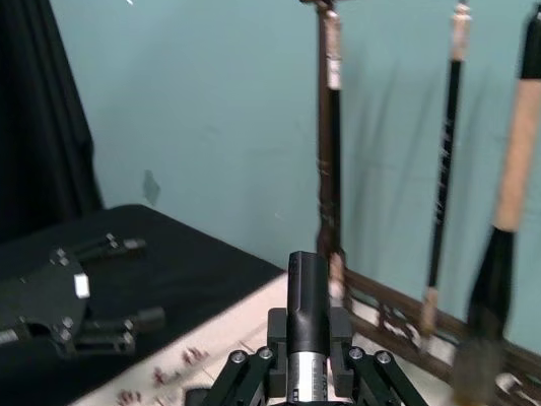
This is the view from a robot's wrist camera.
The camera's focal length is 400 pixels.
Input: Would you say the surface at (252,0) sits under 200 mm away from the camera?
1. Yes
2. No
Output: 2.
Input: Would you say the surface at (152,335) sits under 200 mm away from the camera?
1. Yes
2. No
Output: 2.
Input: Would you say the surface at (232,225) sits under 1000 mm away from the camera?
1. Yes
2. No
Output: 1.
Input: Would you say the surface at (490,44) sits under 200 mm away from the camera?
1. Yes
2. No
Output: 2.
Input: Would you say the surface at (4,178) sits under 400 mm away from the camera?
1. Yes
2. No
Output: 2.
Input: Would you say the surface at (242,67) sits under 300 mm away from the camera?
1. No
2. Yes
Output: 1.
